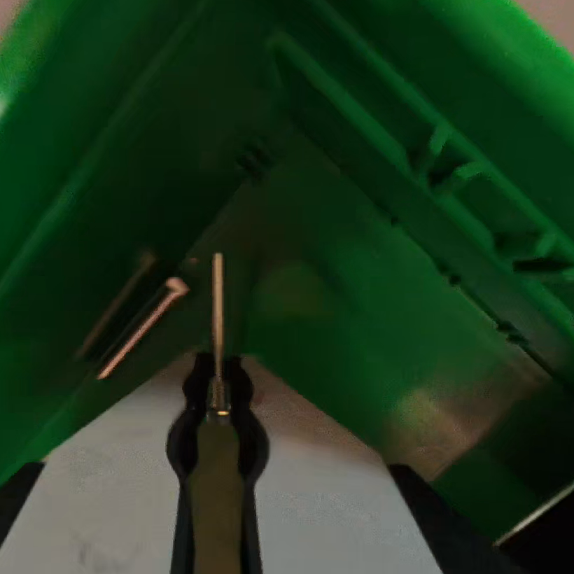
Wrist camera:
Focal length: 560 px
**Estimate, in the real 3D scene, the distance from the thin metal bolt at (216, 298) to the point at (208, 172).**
~32 millimetres

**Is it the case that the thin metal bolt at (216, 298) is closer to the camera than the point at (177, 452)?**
nope

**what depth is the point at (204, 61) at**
~111 millimetres

